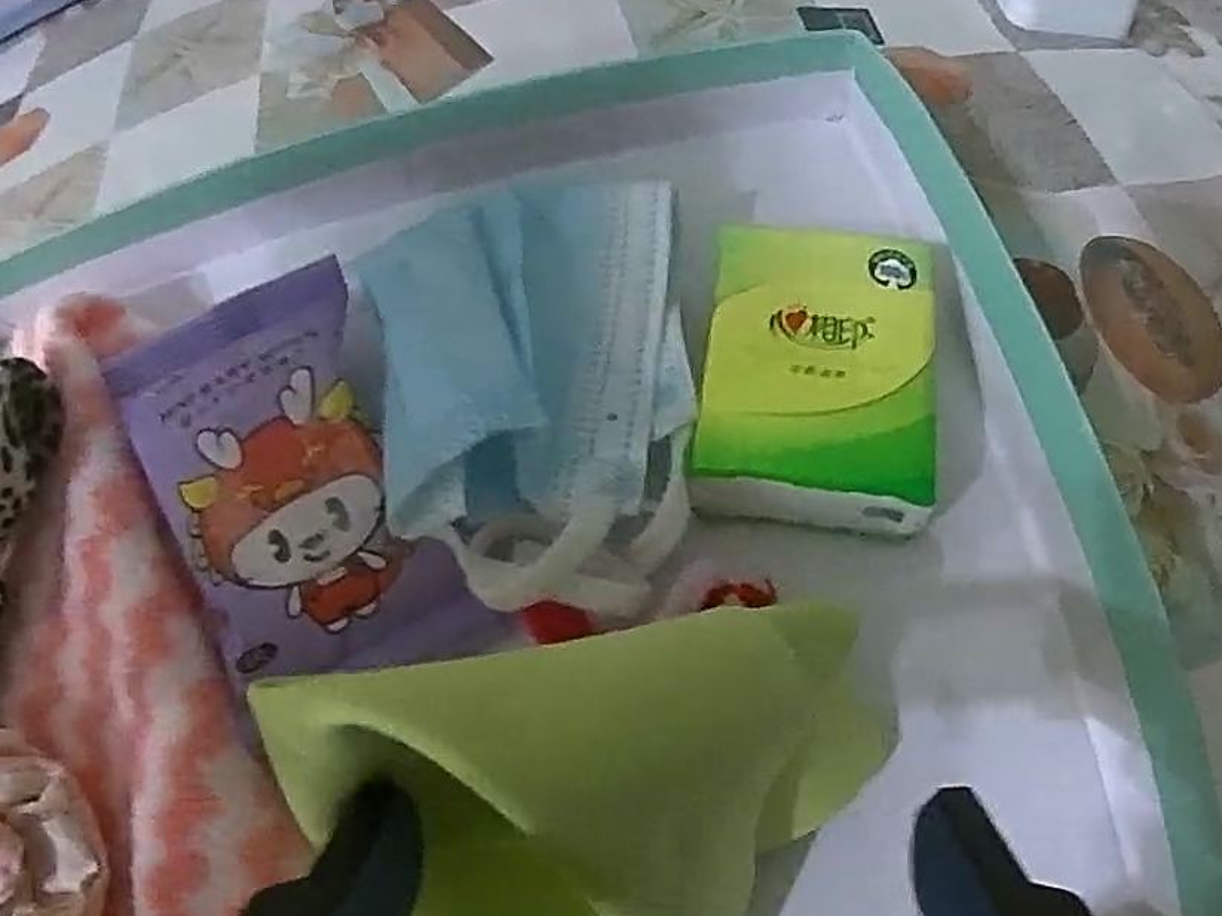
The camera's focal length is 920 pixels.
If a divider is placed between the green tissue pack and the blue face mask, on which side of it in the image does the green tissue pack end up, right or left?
right
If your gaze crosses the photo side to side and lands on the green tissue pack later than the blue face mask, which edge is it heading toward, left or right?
right
